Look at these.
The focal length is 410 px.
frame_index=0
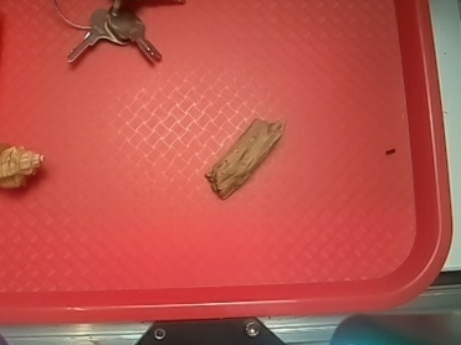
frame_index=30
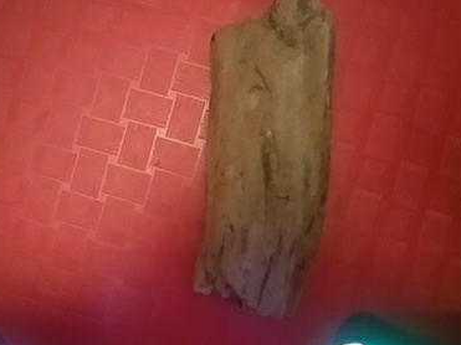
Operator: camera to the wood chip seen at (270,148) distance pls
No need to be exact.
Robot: About 7 centimetres
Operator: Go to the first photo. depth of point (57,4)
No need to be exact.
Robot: About 29 centimetres
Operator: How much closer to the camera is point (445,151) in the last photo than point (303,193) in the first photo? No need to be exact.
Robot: 20 centimetres
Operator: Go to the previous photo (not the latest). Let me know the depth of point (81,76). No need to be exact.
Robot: About 28 centimetres
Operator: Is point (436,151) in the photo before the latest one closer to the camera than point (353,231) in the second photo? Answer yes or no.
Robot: No
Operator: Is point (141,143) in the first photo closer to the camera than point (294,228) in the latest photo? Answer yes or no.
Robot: No
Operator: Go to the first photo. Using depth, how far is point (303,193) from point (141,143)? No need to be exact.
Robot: About 12 centimetres
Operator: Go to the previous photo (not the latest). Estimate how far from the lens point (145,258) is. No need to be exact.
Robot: About 27 centimetres
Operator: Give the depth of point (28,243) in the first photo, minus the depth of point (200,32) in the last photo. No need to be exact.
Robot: 17 centimetres
